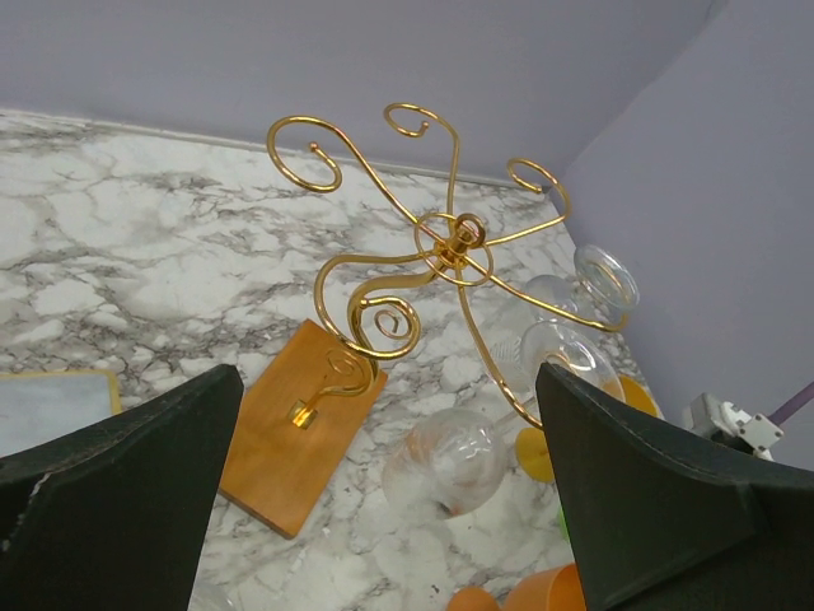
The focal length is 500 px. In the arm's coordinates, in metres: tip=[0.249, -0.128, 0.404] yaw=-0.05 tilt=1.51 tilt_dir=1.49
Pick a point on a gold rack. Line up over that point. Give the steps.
Gold rack: at (448, 257)
Where the gripper would land: (197, 569)
Gap right in the image ≈ 0.071 m
Gap up in the image ≈ 0.135 m
Image right, in the arm's axes = (cos(yaw), sin(yaw)) = (cos(-0.05), sin(-0.05)) = (0.999, -0.050)
Image up, in the arm's axes = (-sin(yaw), cos(yaw)) = (0.050, 0.999)
Move = gap right × image right + gap up × image up = 0.071 × (0.999, -0.050) + 0.135 × (0.050, 0.999) = (0.078, 0.131) m
Target = tip + move = (0.249, -0.128) + (0.078, 0.131) = (0.327, 0.003) m
Distance to move = √(0.078² + 0.131²) = 0.152 m
Already lined up (within 0.02 m)? 0.152 ≥ 0.02, so no
